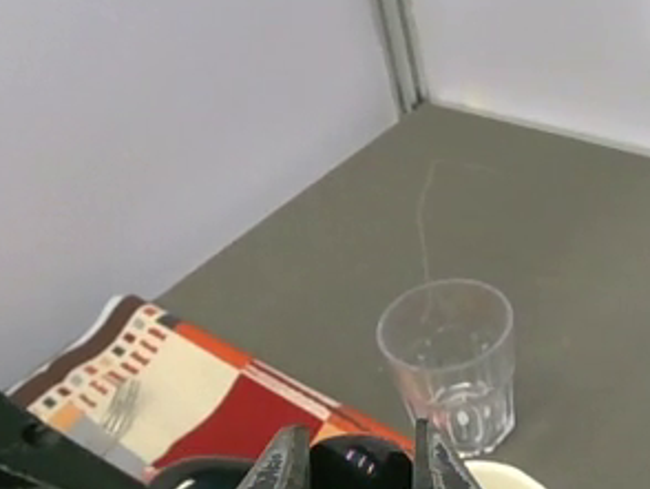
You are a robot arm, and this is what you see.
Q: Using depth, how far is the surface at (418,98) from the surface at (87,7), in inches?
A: Approx. 16 in.
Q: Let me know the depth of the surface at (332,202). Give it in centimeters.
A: Approx. 84 cm.
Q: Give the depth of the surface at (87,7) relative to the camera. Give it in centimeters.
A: Approx. 73 cm.
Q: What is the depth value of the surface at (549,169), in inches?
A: Approx. 31 in.
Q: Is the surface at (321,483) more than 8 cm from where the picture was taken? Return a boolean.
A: True
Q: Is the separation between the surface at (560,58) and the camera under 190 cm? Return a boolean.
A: True
